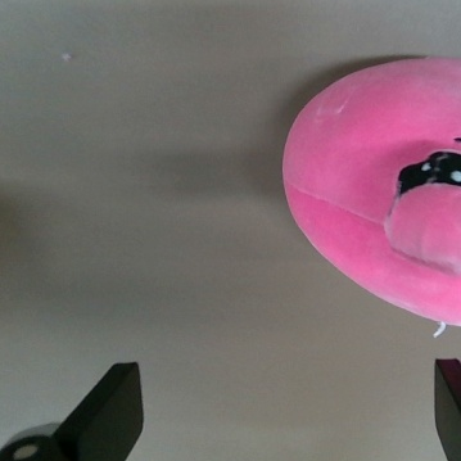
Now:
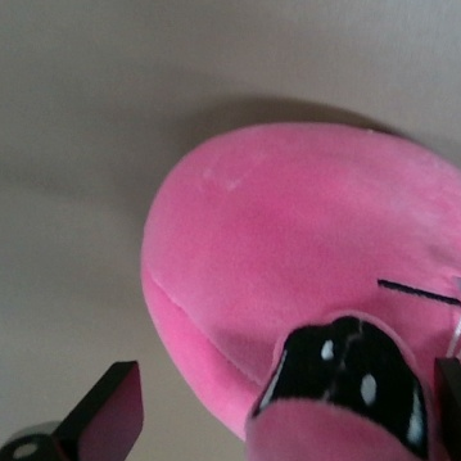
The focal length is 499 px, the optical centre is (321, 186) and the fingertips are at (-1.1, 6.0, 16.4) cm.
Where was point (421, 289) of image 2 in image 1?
out of view
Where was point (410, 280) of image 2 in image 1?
out of view
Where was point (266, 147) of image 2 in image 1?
[355, 82]
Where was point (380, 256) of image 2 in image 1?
[452, 123]
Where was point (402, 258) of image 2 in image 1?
out of view
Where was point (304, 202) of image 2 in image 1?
[390, 103]
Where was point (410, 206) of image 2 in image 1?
out of view
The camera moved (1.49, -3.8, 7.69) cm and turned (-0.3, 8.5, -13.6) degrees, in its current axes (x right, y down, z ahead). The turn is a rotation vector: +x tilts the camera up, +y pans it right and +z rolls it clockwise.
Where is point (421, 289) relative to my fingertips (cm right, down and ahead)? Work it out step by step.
Same point in image 1: out of view, so can't triangulate
Depth by eye ≈ 18.0 cm
Right of the camera = (x - centre x) · depth / focal length = (421 - 321) · 18.0 / 499 = 3.6 cm
Down from the camera = (y - centre y) · depth / focal length = (289 - 186) · 18.0 / 499 = 3.7 cm
Offset = (right, down, depth) - fingertips = (3.6, 3.7, 18.0) - (-1.1, 6.0, 16.4) = (4.7, -2.3, 1.6) cm
Between the fingers? no
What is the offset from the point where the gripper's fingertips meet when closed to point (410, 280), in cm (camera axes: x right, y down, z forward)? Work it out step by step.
Same point in image 1: out of view, so can't triangulate
Depth by eye ≈ 18.1 cm
Right of the camera = (x - centre x) · depth / focal length = (410 - 321) · 18.1 / 499 = 3.2 cm
Down from the camera = (y - centre y) · depth / focal length = (280 - 186) · 18.1 / 499 = 3.4 cm
Offset = (right, down, depth) - fingertips = (3.2, 3.4, 18.1) - (-1.1, 6.0, 16.4) = (4.3, -2.6, 1.7) cm
Between the fingers? no
